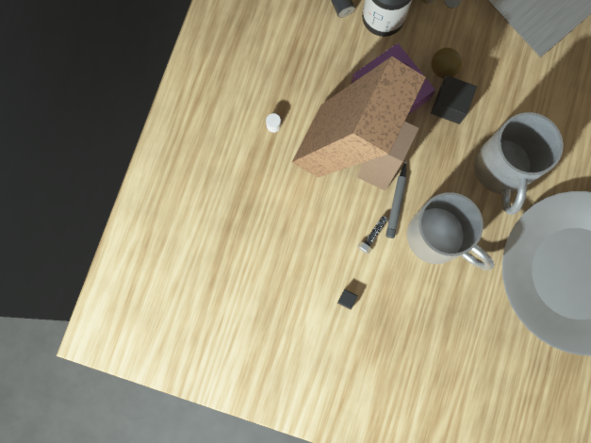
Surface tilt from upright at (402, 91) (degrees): 73
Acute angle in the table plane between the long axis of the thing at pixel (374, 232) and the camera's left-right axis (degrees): 55
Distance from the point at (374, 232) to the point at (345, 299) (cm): 9.3
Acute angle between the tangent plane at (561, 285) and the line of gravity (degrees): 90
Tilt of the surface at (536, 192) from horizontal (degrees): 0
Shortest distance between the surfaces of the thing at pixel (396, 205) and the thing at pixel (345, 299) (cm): 8.5
